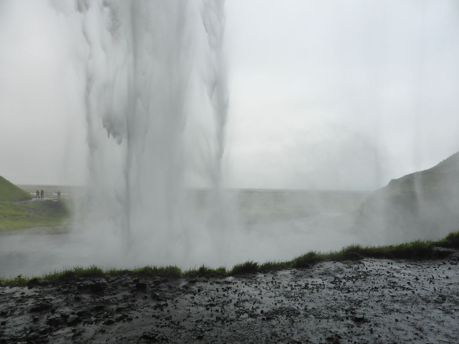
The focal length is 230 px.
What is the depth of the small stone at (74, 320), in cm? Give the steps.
Endpoints: (66, 320), (81, 320)
True size ≈ 36.2 cm
Size in pixels = 81 − 66 = 15 px
Distance = focal length × true size ÷ size in pixels = 230 × 36.2 ÷ 15 = 555.1 cm
